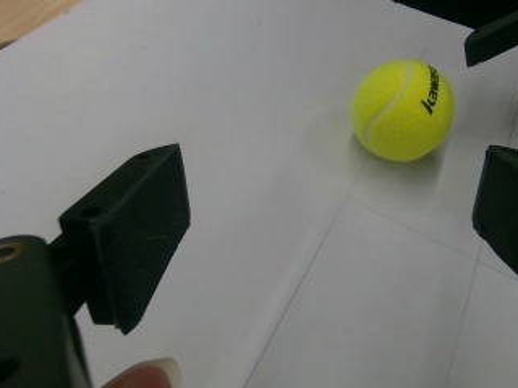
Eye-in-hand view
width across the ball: 6.3 cm.
